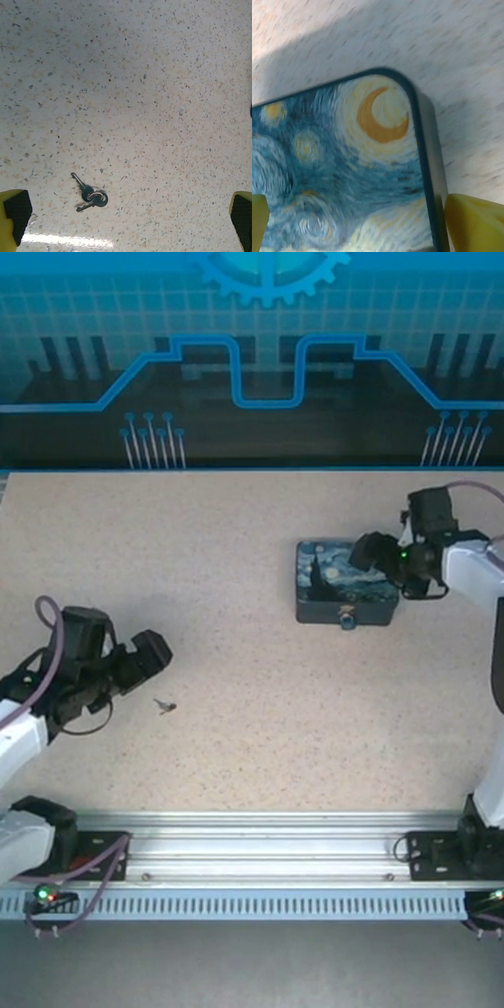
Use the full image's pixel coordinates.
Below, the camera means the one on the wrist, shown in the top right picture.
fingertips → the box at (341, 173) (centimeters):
1.6
